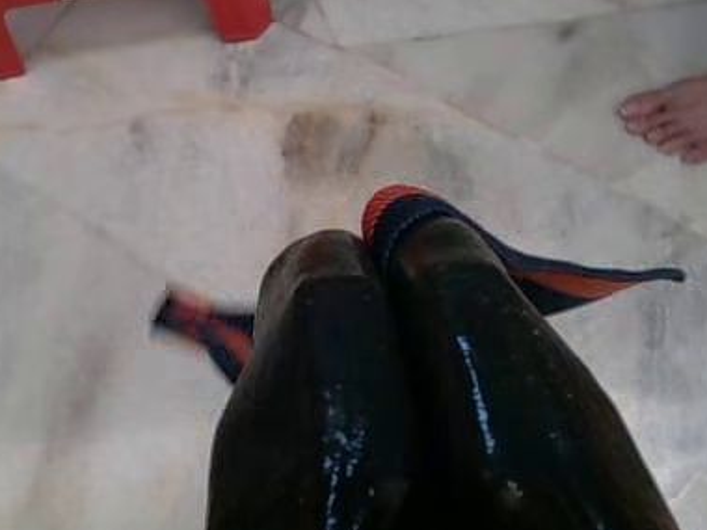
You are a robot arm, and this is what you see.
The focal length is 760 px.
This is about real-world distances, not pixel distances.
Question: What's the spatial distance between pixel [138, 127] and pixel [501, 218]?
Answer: 15.7 in.

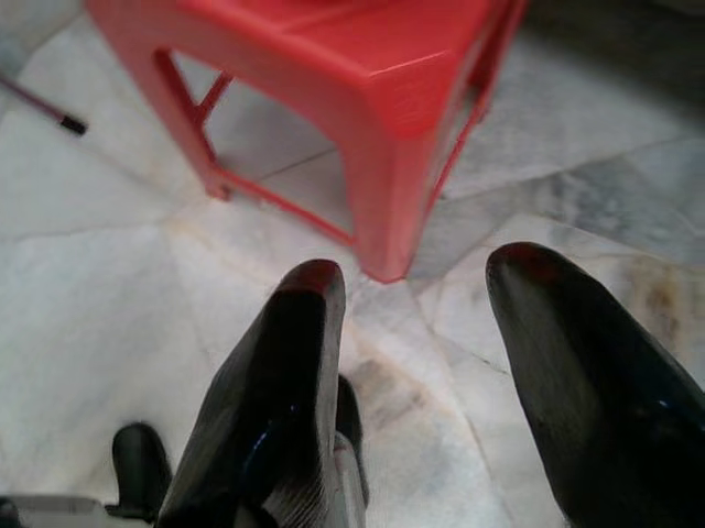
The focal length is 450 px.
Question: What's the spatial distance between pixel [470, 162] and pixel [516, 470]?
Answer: 17.7 in.

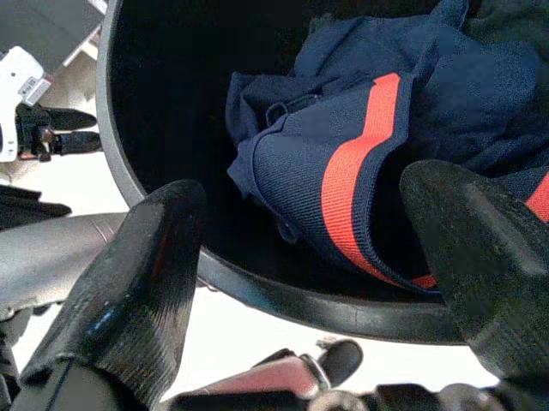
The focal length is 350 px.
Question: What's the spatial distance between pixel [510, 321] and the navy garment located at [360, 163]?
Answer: 2.6 in.

